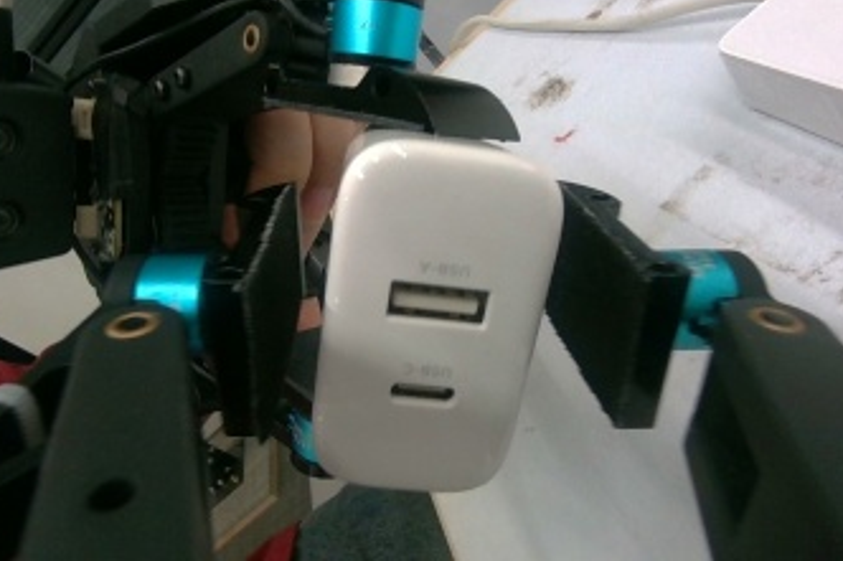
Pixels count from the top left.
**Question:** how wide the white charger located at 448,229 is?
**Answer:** Close to 3.5 cm.

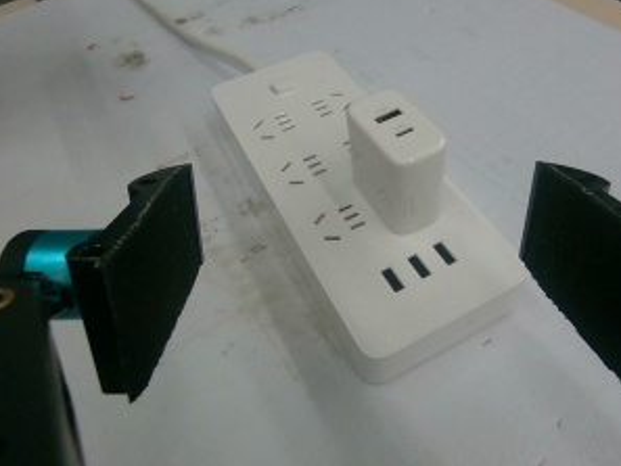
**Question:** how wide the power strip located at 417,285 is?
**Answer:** Close to 7.9 cm.

